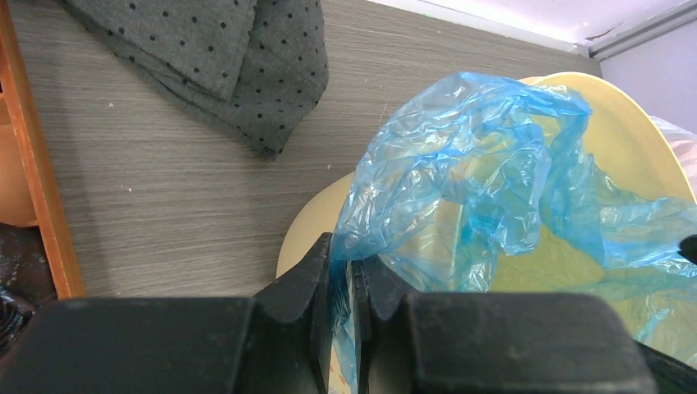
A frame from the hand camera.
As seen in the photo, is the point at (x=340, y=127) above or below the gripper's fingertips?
above
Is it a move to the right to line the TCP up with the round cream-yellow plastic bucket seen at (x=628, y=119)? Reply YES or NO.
YES
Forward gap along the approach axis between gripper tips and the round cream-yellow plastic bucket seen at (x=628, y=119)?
92 millimetres
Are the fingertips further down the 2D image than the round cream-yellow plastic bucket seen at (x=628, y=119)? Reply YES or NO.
YES
